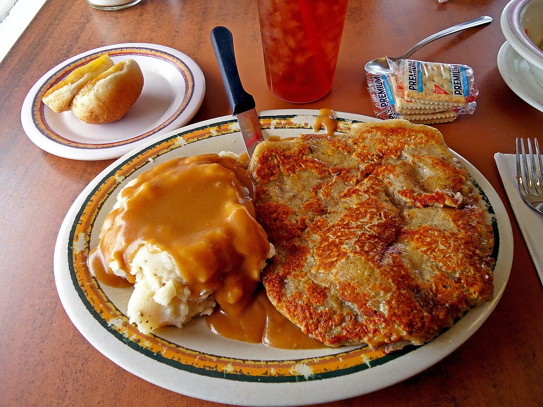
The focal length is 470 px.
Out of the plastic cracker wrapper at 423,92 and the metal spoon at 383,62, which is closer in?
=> The plastic cracker wrapper
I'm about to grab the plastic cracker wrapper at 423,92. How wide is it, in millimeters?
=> Around 54 mm
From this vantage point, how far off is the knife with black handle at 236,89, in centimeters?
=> Around 38.0 cm
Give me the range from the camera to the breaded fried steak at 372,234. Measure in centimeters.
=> Around 29.2 cm
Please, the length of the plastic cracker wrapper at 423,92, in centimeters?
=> Around 9.5 cm
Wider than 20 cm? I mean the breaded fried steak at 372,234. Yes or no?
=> No
